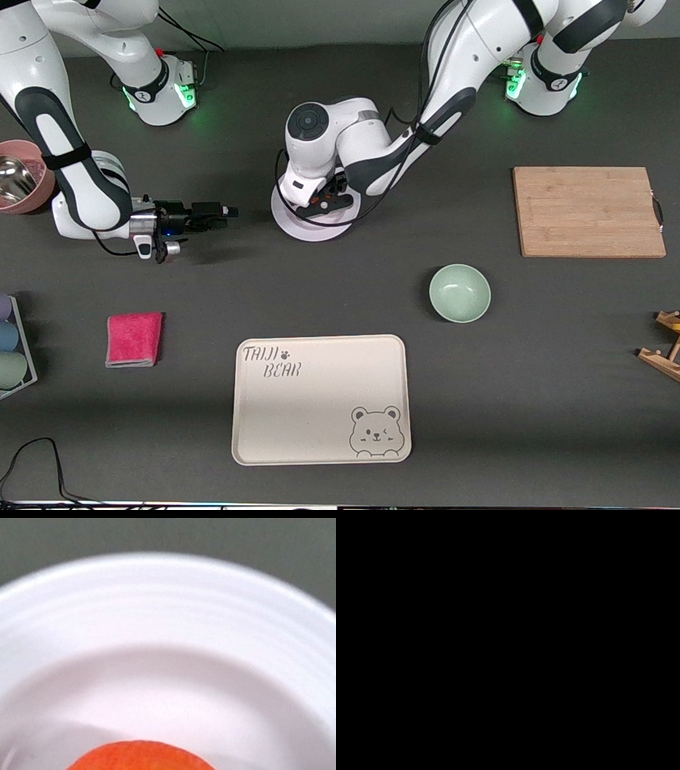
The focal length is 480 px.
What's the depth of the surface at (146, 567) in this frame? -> 6.5 in
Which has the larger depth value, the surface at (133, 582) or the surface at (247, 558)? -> The surface at (247, 558)
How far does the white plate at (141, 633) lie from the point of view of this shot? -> 6.8 in
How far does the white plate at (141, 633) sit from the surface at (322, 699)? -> 2.8 in
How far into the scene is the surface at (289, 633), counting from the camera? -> 6.8 in
